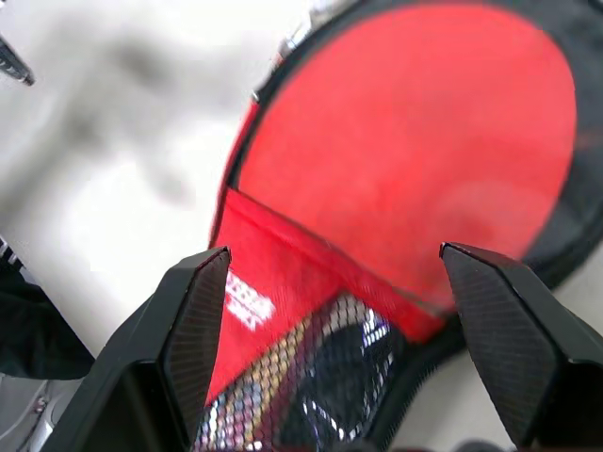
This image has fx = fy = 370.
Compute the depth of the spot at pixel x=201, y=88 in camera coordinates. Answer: 25.8 cm
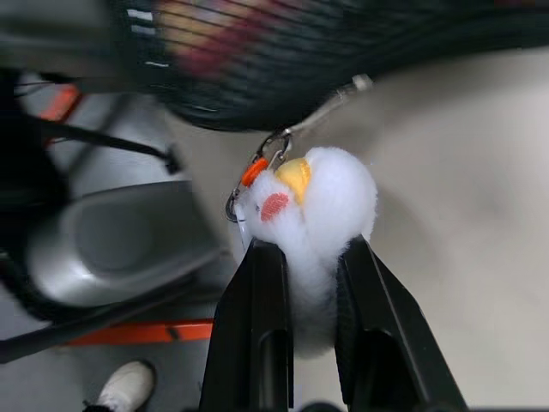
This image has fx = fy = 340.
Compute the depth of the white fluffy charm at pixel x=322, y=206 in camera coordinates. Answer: 7.6 cm
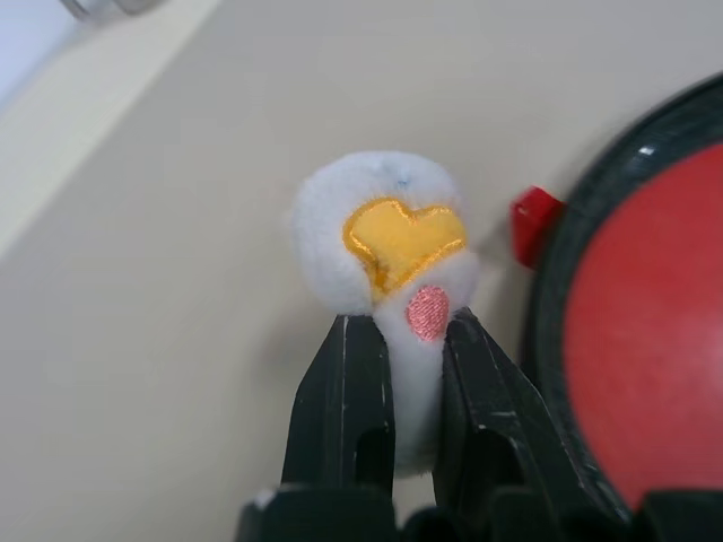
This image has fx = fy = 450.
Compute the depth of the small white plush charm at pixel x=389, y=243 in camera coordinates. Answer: 8.6 cm
